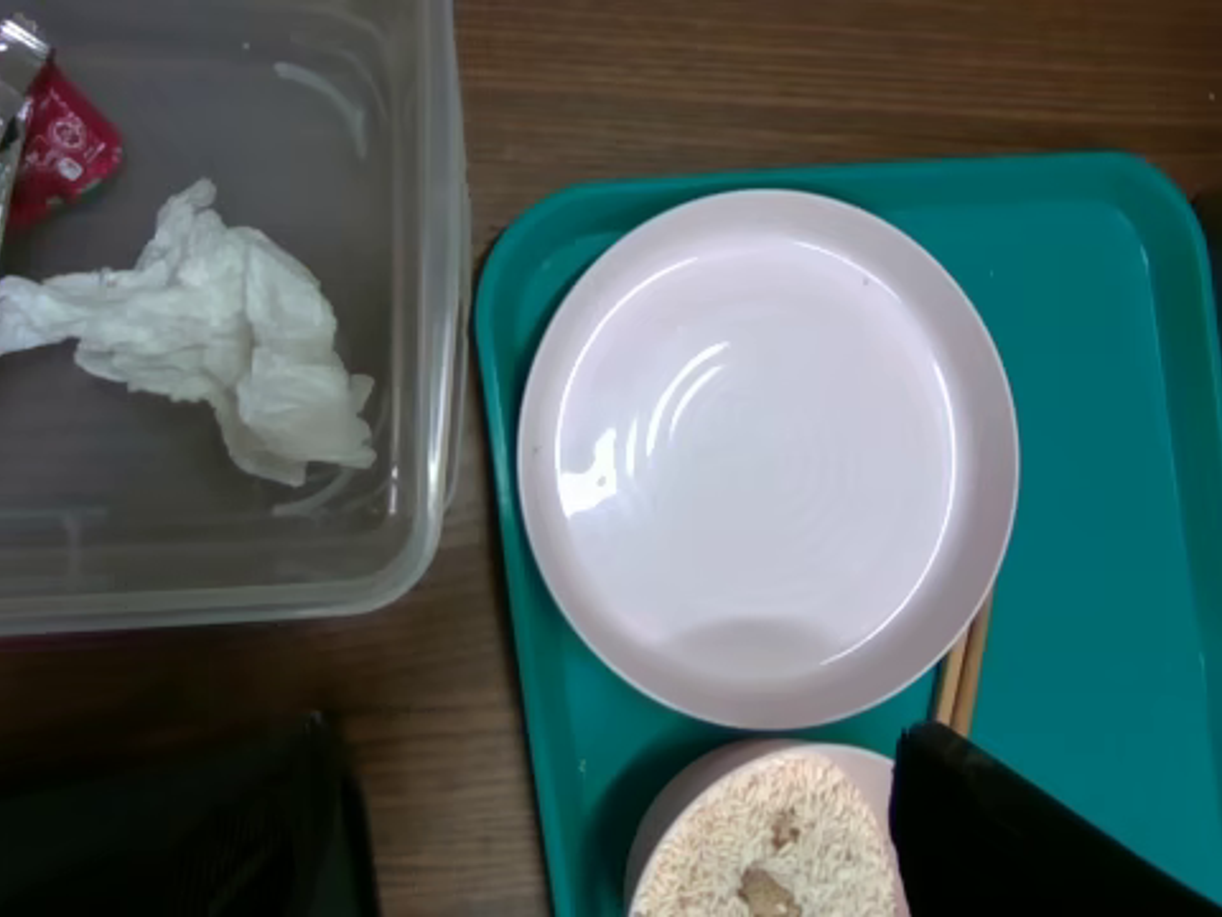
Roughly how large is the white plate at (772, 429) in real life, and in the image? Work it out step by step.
Actual size ≈ 18.5 cm
Edge pixels: (768, 192), (768, 727)
Size in pixels = 727 - 192 = 535 px
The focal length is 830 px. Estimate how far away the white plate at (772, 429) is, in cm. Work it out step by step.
Depth = focal length · actual size / size in pixels = 830 · 18.5 / 535 = 28.7 cm
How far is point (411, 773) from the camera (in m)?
0.277
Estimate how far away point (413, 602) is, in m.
0.278
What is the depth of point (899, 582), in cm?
31.2
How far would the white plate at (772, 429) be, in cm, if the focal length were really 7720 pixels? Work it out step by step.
Depth = focal length · actual size / size in pixels = 7720 · 18.5 / 535 = 267.0 cm
